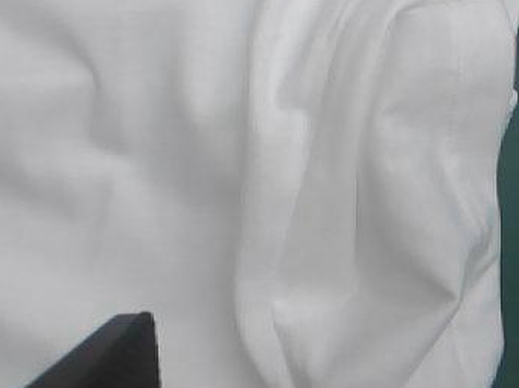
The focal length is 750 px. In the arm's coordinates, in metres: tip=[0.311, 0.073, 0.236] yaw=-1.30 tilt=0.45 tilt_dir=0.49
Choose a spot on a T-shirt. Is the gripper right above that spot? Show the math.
T-shirt: at (189, 81)
Where the gripper would land: (377, 290)
Gap right in the image ~ -0.070 m
Gap up in the image ~ 0.074 m
Image right, in the arm's axes = (cos(yaw), sin(yaw)) = (cos(-1.30), sin(-1.30)) = (0.267, -0.964)
Image up, in the arm's axes = (-sin(yaw), cos(yaw)) = (0.964, 0.267)
Move = gap right * image right + gap up * image up = -0.070 * (0.267, -0.964) + 0.074 * (0.964, 0.267) = (0.053, 0.087) m
Target = tip + move = (0.311, 0.073) + (0.053, 0.087) = (0.364, 0.160) m
Length of the move = sqrt(0.053**2 + 0.087**2) = 0.102 m
Lined up (within 0.02 m)? 0.102 >= 0.02, so no
